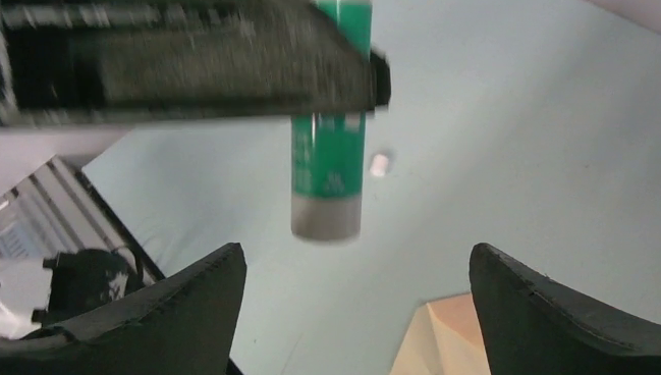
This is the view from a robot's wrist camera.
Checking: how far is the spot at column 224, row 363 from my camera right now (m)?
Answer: 0.130 m
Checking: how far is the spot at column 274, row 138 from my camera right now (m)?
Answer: 0.620 m
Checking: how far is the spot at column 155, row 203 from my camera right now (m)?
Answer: 0.603 m
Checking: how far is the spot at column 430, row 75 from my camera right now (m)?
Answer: 0.623 m
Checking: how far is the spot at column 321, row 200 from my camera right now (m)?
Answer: 0.113 m
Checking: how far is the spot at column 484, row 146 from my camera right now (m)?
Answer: 0.554 m
